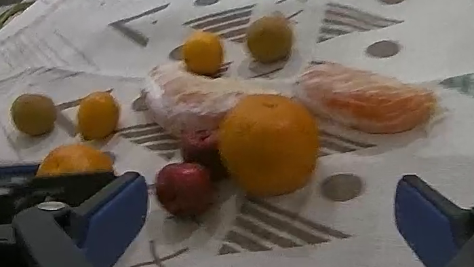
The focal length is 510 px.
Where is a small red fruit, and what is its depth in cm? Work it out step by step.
Location: (185, 185)
Edges: (185, 162), (185, 217)
Apparent size = 217 - 162 = 55 px
Actual size ≈ 2.3 cm
Depth = focal length * actual size / apparent size = 510 * 2.3 / 55 = 21.3 cm
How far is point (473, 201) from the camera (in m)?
0.173
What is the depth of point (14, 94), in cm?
32.0
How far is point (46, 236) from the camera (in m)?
0.077
